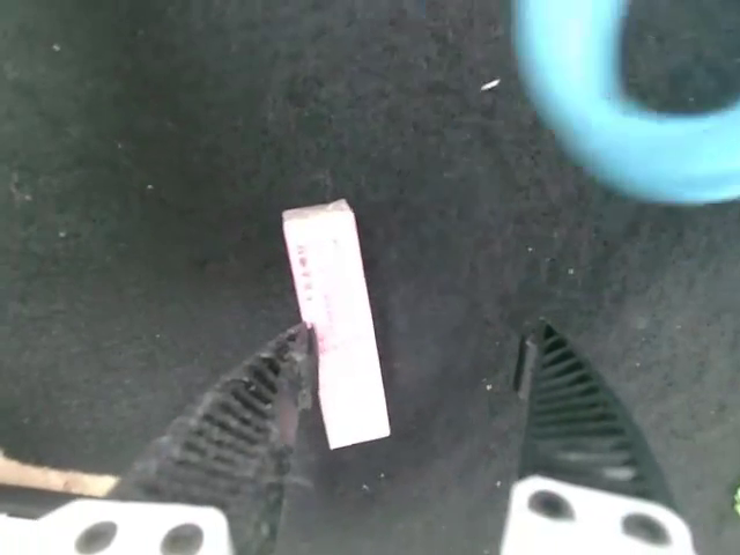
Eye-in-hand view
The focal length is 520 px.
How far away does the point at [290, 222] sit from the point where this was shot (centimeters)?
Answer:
Estimated at 12.5 cm.
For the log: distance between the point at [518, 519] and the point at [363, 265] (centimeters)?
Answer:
Somewhere around 7.9 cm.
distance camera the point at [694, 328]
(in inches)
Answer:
The depth is 6.2 in.
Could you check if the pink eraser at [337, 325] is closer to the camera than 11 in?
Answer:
Yes.
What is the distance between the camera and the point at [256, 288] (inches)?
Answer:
About 5.4 in.
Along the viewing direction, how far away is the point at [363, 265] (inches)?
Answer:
About 5.5 in from the camera.
